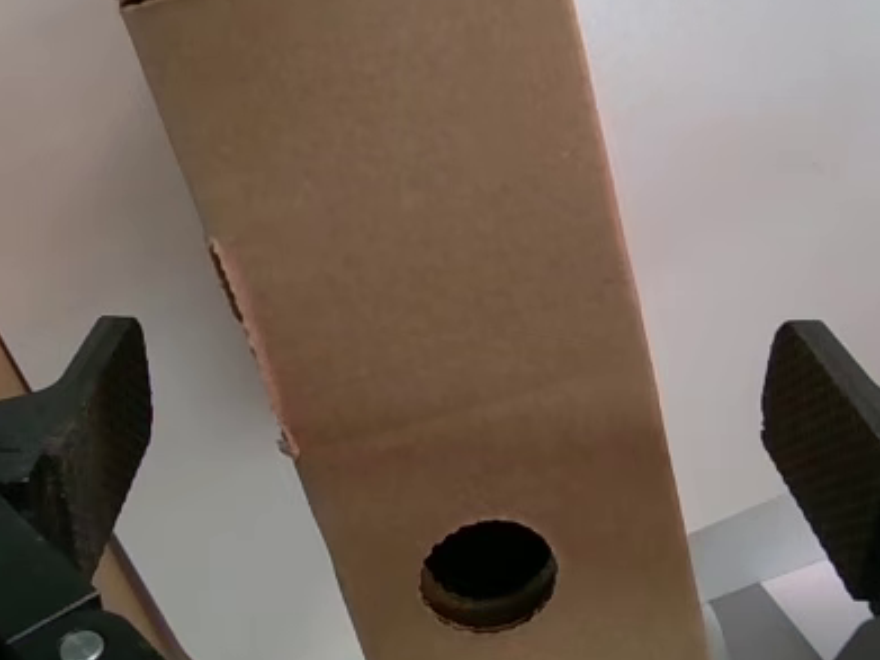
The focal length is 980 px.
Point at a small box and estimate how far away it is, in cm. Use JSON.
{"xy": [412, 219], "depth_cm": 12.5}
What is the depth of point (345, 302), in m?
0.128
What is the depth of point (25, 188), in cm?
36.6
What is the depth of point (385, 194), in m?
0.123
